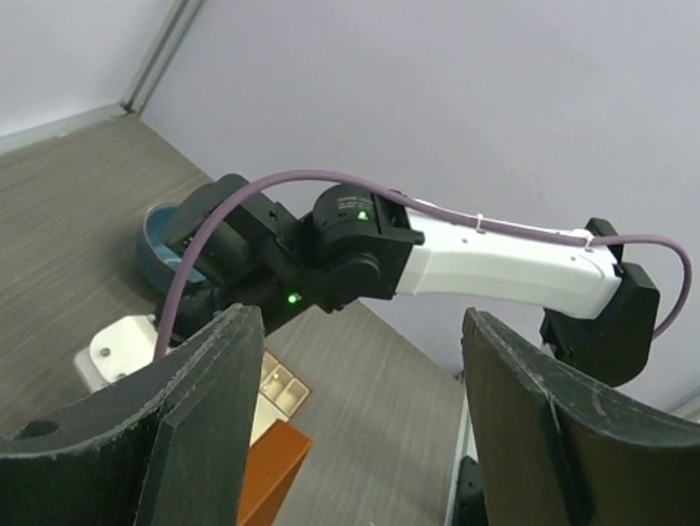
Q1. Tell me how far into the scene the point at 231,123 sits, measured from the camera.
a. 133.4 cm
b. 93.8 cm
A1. b

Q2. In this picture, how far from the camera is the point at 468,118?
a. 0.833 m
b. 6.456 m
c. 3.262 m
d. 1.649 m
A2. a

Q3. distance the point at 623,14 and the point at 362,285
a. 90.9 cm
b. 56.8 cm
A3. b

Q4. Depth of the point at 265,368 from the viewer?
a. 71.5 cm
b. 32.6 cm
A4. a

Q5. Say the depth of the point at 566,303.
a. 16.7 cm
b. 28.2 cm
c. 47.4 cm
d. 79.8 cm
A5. c

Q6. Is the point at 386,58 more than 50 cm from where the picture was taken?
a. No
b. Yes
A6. b

